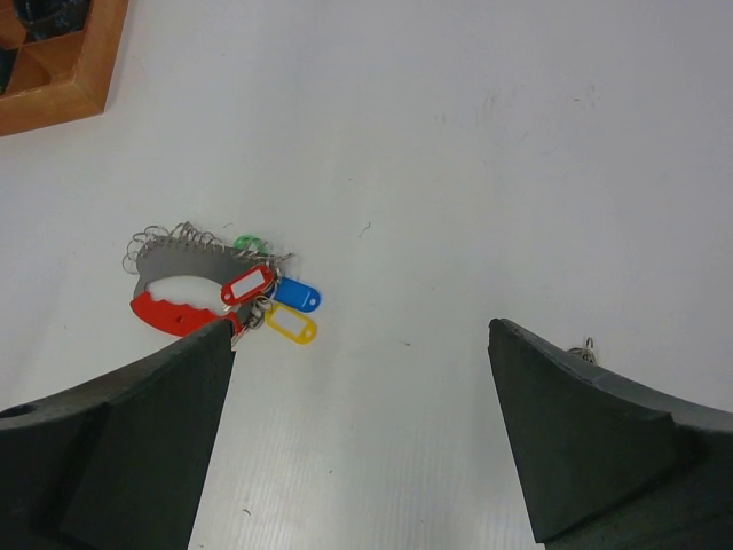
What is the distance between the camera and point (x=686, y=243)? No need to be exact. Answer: It's 34 cm away.
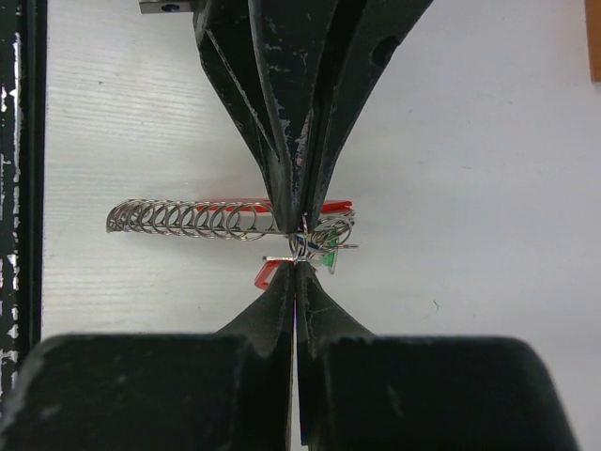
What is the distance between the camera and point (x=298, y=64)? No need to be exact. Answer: It's 9 cm away.
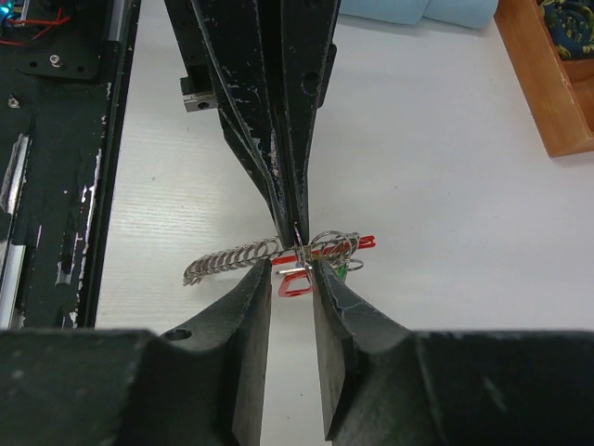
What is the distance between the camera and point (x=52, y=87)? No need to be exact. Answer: It's 33 cm away.
